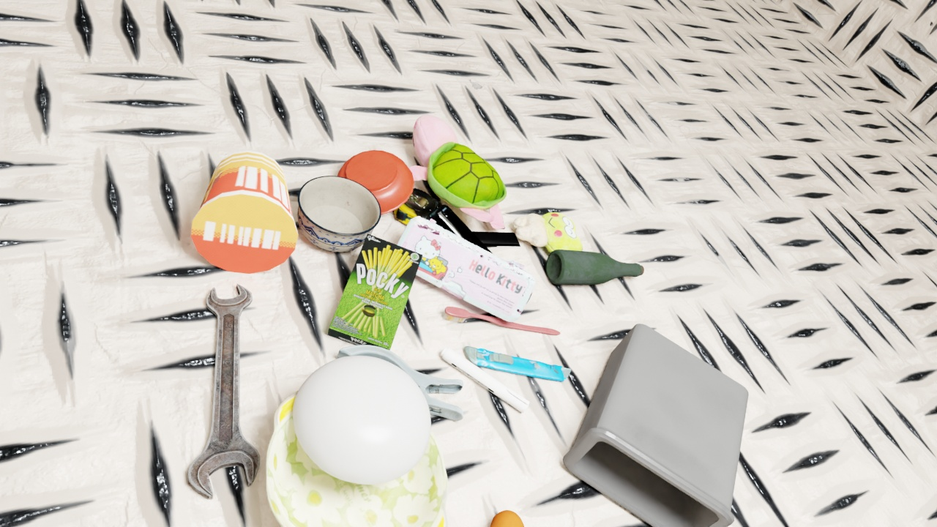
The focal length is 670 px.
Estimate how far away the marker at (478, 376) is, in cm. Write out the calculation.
Edges: (440, 350), (528, 409)
True span parallel to the image plane ≈ 13.7 cm
Span in pixels = √((528 - 440)² + (409 - 350)²) = 106 px
Distance = focal length · true span / span in pixels = 670 · 13.7 / 106 = 86.6 cm
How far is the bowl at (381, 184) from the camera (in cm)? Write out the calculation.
Edges: (353, 156), (406, 201)
True span parallel to the image plane ≈ 10.6 cm
Span in pixels = √((406 - 353)² + (201 - 156)²) = 70 px
Distance = focal length · true span / span in pixels = 670 · 10.6 / 70 = 101.5 cm
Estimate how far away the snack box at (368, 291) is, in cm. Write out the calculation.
Edges: (395, 244), (357, 344)
True span parallel to the image plane ≈ 14.1 cm
Span in pixels = √((395 - 357)² + (344 - 244)²) = 107 px
Distance = focal length · true span / span in pixels = 670 · 14.1 / 107 = 88.3 cm
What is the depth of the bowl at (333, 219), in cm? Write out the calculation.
Edges: (297, 214), (381, 214)
True span parallel to the image plane ≈ 11.7 cm
Span in pixels = 381 - 297 = 84 px
Distance = focal length · true span / span in pixels = 670 · 11.7 / 84 = 93.3 cm
